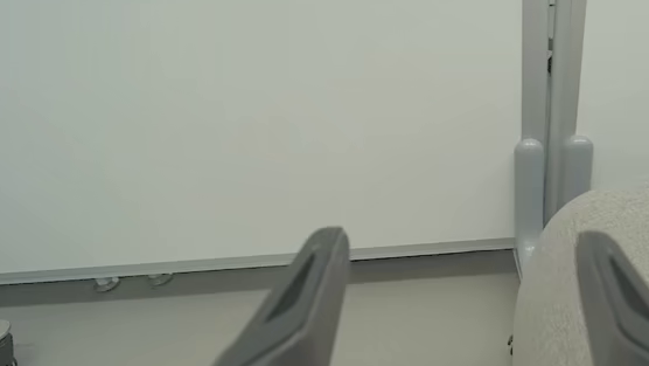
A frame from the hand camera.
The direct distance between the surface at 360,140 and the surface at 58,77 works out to 37.8 centimetres.
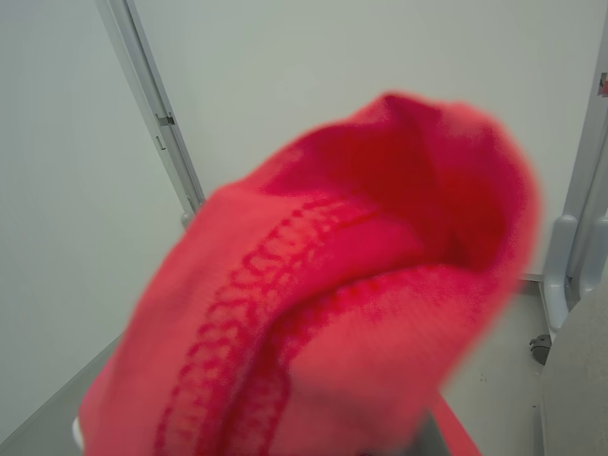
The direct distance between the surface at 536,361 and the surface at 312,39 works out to 78.6 centimetres.
